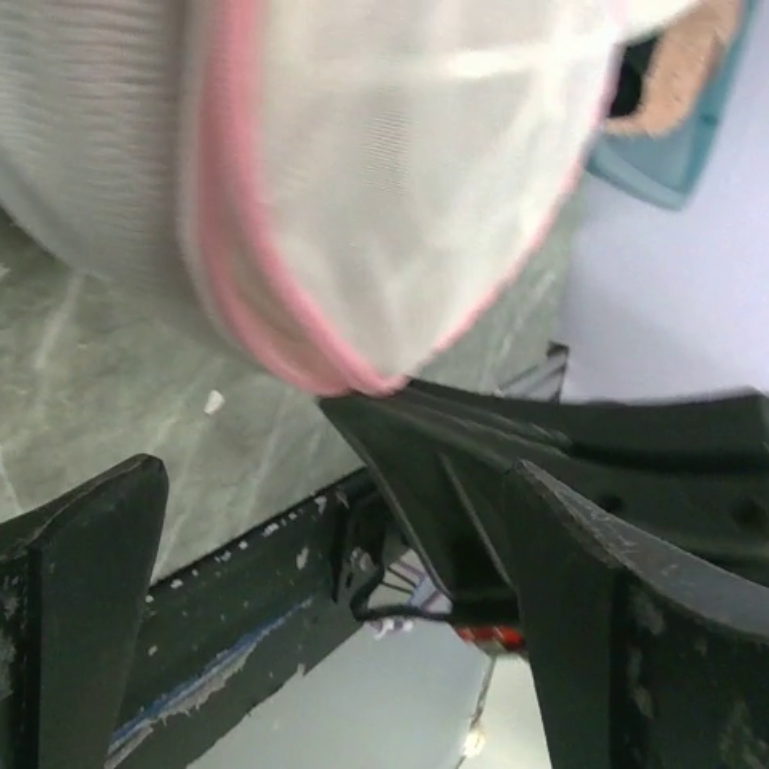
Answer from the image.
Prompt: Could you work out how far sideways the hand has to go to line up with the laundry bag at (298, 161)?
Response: Looks like 5 mm left.

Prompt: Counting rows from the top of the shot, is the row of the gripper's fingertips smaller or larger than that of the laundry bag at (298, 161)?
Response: The row number is larger for the gripper's fingertips.

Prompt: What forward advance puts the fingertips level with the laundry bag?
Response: About 23 mm along the axis.

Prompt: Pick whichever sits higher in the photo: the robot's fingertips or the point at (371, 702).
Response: The robot's fingertips are higher in the photo.

